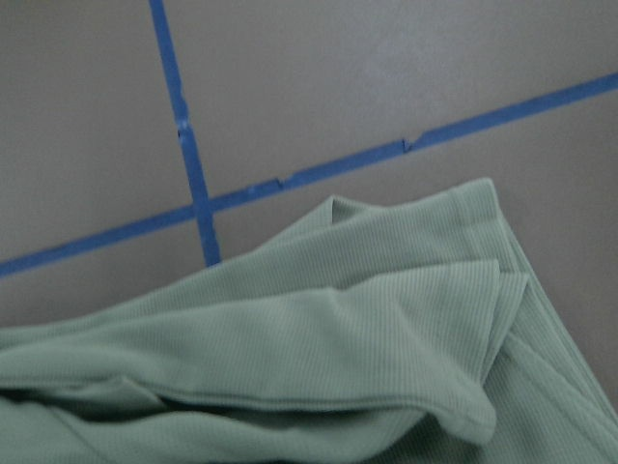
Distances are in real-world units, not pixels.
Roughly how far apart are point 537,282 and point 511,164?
66mm

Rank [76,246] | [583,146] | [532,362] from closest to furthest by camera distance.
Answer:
[532,362] < [583,146] < [76,246]

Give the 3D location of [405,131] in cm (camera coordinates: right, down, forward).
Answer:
(5.5, -5.8, 26.1)

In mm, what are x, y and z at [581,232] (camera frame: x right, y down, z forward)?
(141, 1, 231)

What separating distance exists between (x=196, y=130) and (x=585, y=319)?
0.241 meters

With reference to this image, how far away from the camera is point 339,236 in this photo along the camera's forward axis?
0.243 m

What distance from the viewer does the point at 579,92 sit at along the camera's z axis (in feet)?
0.833

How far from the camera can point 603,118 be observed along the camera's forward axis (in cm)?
24.7

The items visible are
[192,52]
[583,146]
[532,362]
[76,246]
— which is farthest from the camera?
[192,52]

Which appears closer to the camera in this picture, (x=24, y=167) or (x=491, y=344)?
(x=491, y=344)

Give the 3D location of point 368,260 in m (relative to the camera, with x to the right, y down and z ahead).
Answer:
(0.031, 0.016, 0.241)

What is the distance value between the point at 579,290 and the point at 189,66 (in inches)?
10.51

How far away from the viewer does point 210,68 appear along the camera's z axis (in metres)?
0.295

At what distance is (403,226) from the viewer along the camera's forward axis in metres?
0.243

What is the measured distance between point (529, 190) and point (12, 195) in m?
0.313

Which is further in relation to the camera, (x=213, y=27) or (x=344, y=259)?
(x=213, y=27)

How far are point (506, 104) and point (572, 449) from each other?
18.1 centimetres

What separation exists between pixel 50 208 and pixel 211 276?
120mm

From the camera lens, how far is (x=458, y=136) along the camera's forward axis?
10.07 inches

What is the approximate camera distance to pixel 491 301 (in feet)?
0.717

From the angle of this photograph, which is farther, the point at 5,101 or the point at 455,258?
the point at 5,101

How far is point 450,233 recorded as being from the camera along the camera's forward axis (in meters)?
0.240

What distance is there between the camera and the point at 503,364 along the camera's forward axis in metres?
0.217
